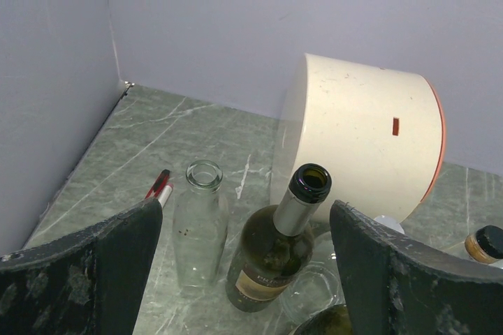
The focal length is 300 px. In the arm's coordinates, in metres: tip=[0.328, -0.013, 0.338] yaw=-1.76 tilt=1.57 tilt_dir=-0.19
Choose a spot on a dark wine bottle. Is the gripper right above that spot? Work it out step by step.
Dark wine bottle: pixel (275, 247)
Where the gripper would land: (203, 333)
Offset right in the image ≈ 0.049 m
Offset up in the image ≈ 0.037 m
Image right, in the arm's axes = (cos(yaw), sin(yaw)) = (cos(-1.76), sin(-1.76)) = (-0.188, -0.982)
Image up, in the arm's axes = (-sin(yaw), cos(yaw)) = (0.982, -0.188)
Move = offset right × image right + offset up × image up = 0.049 × (-0.188, -0.982) + 0.037 × (0.982, -0.188) = (0.027, -0.055) m
Target = tip + move = (0.328, -0.013) + (0.027, -0.055) = (0.355, -0.068) m
Distance to move = √(0.027² + (-0.055)²) = 0.061 m
Lined up (within 0.02 m)? 0.061 ≥ 0.02, so no
